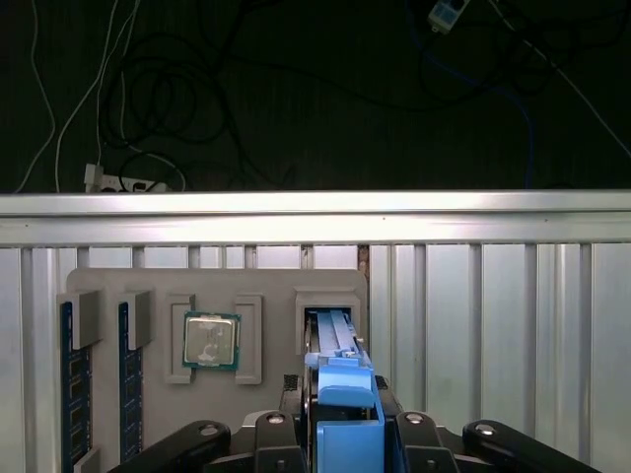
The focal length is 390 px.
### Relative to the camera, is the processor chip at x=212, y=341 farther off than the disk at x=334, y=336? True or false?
true

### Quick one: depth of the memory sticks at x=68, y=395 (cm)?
24.4 cm

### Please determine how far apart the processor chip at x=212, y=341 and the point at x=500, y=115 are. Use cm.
111.4 cm

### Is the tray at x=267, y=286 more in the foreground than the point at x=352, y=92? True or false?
true

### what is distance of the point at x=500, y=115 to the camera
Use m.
1.099 m

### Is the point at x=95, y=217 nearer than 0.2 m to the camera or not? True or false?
false

